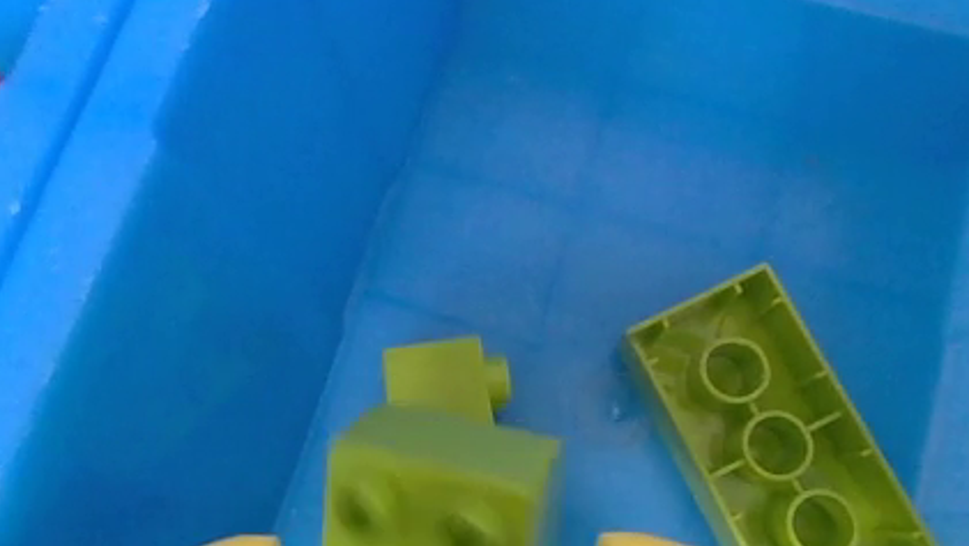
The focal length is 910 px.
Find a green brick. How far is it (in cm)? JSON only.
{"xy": [804, 501], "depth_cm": 16.8}
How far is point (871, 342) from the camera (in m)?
0.195
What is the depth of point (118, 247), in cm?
10.3
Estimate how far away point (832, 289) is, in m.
0.199
